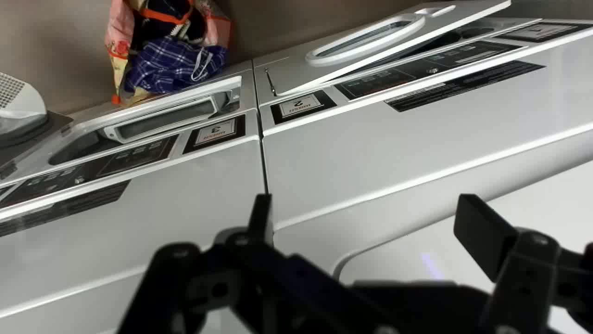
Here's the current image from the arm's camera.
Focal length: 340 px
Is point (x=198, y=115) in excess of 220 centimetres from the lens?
no
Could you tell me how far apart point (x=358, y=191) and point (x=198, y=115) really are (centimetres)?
100.1 centimetres
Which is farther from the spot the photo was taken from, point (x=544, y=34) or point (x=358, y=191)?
point (x=544, y=34)
